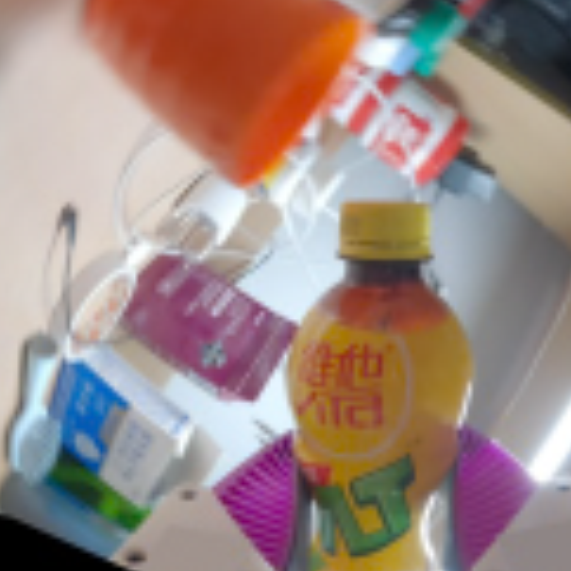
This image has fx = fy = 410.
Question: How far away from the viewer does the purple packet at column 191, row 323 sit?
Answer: around 40.4 centimeters

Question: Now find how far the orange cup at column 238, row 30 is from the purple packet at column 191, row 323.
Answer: around 33.2 centimeters

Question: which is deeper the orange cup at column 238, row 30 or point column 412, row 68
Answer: point column 412, row 68

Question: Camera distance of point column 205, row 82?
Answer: around 10.7 centimeters

